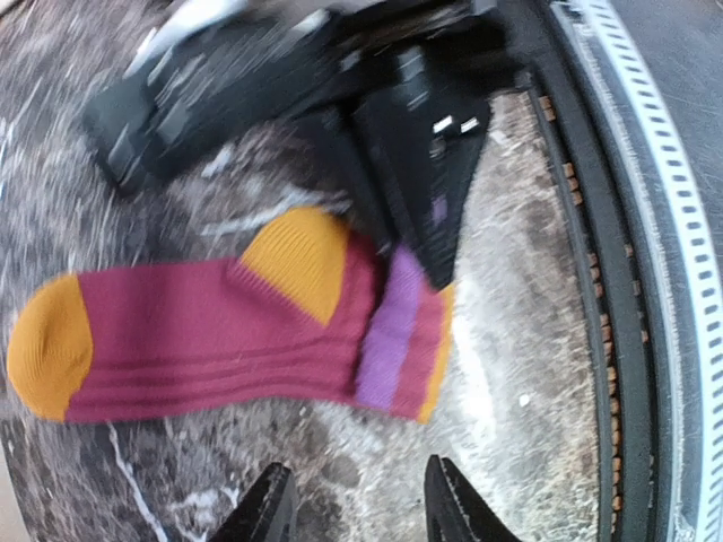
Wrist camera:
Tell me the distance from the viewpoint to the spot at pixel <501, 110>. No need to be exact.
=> 19 cm
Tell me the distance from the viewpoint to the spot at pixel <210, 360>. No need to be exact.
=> 15 cm
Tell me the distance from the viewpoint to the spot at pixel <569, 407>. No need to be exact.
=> 16 cm
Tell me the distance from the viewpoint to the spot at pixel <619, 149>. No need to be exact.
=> 19 cm
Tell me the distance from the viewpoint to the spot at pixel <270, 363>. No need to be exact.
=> 15 cm
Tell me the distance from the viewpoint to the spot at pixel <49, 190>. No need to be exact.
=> 17 cm
